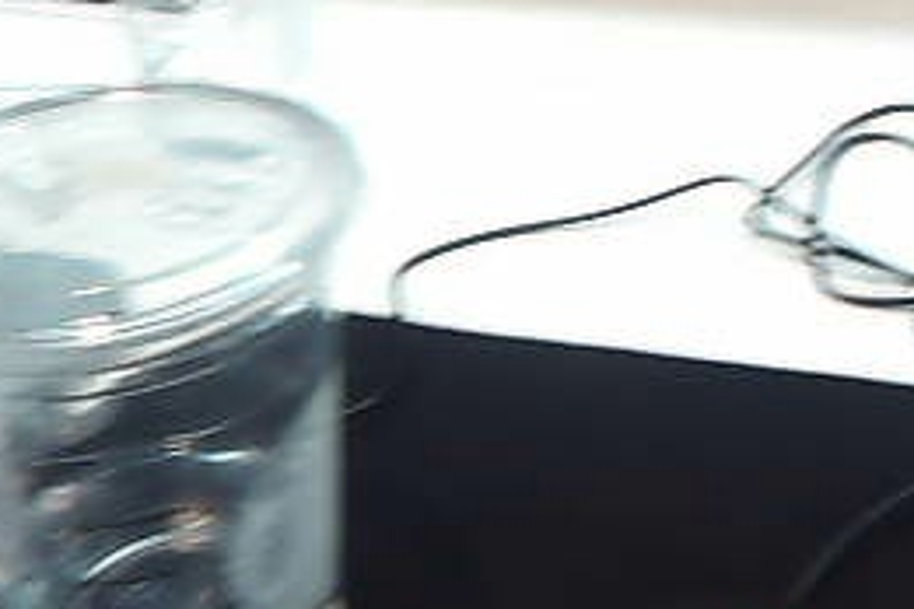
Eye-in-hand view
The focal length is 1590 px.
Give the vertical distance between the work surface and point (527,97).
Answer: 0.0 cm.
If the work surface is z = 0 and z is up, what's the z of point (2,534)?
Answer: 7.4 cm.
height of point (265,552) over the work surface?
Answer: 6.0 cm.
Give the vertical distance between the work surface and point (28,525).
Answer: 7.8 cm.
